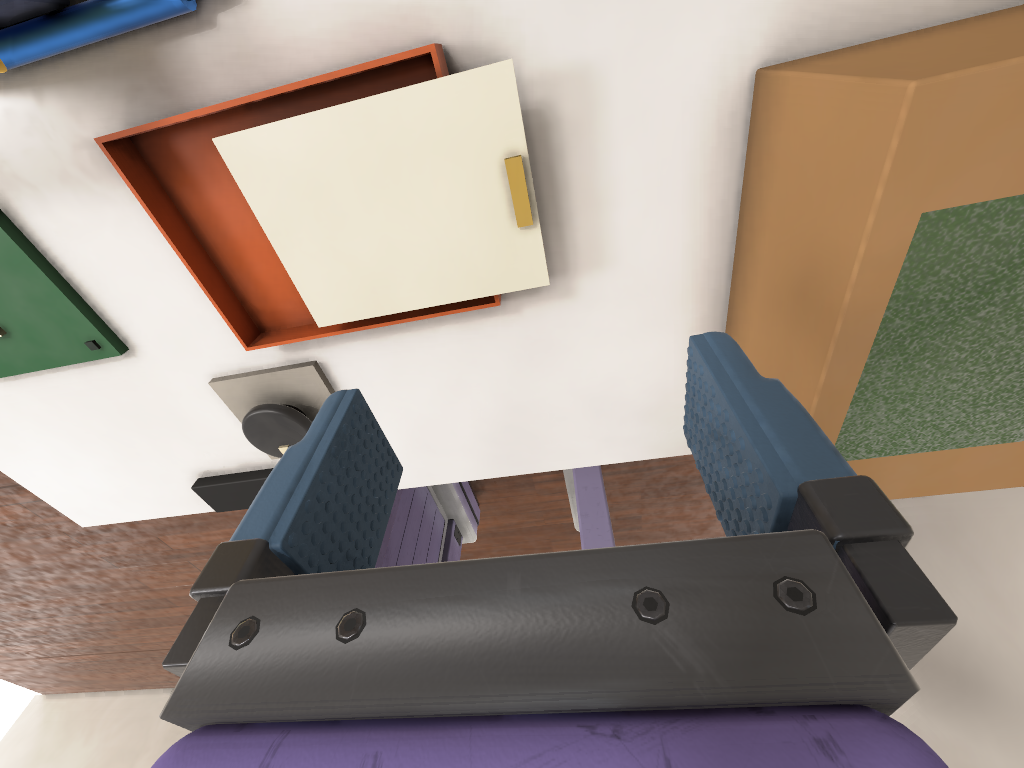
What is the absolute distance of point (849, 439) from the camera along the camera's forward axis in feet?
0.852

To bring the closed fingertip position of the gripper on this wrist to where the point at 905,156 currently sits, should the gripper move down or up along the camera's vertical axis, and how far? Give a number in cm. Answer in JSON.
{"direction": "up", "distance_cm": 9.7}

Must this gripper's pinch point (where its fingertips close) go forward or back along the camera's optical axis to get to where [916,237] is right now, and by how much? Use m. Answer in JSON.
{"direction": "forward", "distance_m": 0.052}

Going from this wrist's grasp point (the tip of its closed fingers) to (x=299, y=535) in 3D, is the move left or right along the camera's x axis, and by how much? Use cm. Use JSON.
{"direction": "left", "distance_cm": 5.1}

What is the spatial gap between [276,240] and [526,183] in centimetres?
17.1

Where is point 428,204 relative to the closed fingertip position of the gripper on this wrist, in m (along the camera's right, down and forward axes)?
(-0.057, -0.122, 0.136)

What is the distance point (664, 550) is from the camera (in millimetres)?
61

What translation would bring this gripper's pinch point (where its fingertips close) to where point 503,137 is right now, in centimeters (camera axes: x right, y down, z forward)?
(-0.9, -15.1, 11.2)

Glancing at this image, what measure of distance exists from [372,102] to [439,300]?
0.123m

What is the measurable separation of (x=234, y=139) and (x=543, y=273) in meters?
0.202

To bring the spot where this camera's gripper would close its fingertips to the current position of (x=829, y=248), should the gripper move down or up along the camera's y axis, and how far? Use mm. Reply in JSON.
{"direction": "up", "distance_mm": 75}

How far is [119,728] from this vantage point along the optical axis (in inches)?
124.70

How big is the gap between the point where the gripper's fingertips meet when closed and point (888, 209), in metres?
0.179

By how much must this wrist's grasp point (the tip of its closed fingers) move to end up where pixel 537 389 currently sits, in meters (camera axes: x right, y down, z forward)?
(0.020, -0.003, 0.277)

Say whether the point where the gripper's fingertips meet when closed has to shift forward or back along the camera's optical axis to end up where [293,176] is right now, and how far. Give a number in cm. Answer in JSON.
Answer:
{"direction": "forward", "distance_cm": 12.8}

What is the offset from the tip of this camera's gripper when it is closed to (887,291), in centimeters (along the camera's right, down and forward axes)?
(17.3, -5.2, 6.8)

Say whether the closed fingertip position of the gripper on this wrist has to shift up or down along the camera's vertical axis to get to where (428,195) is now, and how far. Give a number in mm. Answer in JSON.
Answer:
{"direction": "up", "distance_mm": 126}

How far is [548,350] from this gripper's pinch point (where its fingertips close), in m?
0.253

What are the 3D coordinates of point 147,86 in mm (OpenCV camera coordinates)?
(-228, -186, 263)

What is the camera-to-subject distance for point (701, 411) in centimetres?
10.9
